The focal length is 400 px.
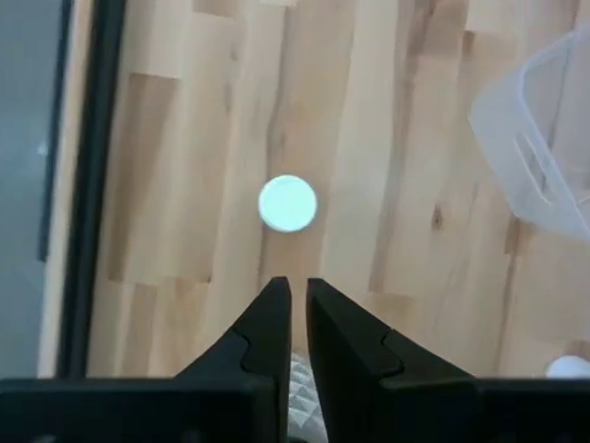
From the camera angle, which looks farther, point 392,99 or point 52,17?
point 52,17

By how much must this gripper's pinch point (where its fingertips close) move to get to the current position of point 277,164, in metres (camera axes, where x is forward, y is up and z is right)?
(0.227, 0.068, -0.017)

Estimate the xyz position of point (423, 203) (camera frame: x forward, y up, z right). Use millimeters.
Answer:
(346, 15, 107)

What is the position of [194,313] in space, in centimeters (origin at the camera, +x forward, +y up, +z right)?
(34.0, -8.0, -8.8)

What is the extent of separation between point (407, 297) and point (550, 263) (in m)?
0.125

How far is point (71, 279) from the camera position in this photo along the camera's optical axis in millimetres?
317

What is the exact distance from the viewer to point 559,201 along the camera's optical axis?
0.353 meters

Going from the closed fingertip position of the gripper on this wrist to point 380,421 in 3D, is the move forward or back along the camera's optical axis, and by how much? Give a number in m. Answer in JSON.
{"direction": "back", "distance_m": 0.052}

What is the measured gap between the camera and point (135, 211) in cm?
33.1

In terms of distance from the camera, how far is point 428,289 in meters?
0.351

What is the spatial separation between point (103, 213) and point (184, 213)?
7.0cm

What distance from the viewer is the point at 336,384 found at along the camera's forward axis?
79 millimetres

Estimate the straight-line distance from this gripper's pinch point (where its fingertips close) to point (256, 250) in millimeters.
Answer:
233

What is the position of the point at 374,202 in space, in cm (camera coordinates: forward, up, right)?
(34.4, 1.6, 6.6)

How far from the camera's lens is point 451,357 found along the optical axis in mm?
357

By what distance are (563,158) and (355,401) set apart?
1.197 feet

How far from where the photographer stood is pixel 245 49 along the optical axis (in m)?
0.328

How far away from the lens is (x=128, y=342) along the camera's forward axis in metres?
0.338

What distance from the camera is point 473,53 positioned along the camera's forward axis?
340 millimetres

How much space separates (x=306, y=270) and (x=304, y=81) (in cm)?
15.8

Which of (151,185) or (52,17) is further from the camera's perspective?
(52,17)

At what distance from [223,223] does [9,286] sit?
99.8cm

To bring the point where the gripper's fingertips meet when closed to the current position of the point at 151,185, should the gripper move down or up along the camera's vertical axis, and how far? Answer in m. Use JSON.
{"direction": "up", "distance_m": 0.051}

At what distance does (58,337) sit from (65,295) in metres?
0.038

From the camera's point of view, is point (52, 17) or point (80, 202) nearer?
point (80, 202)
